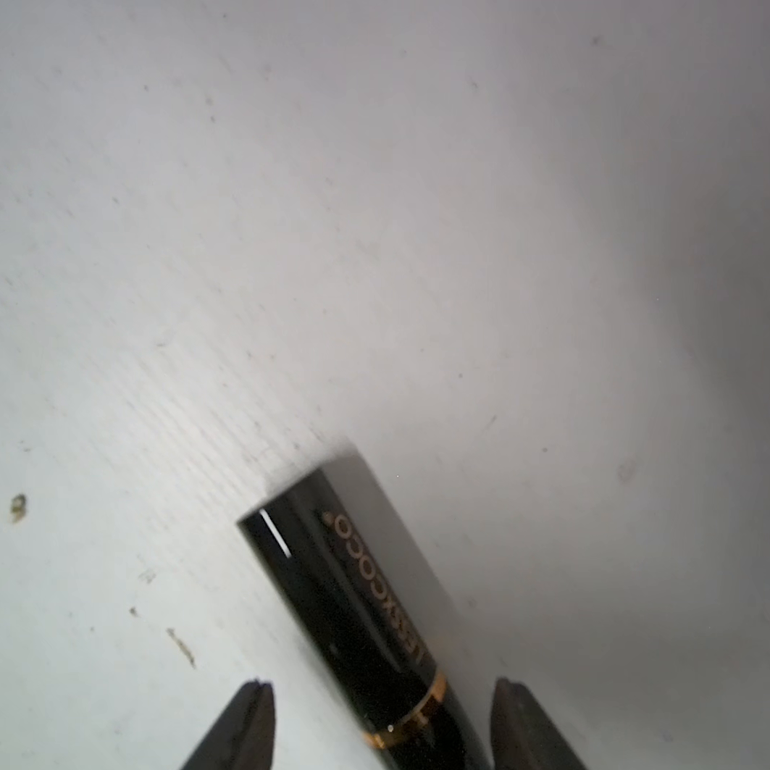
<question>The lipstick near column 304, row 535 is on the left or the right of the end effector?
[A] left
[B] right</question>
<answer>[A] left</answer>
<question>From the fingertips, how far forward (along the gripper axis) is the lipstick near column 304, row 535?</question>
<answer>1.1 cm</answer>
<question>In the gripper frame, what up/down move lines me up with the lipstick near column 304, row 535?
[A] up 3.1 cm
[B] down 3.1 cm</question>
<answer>[A] up 3.1 cm</answer>
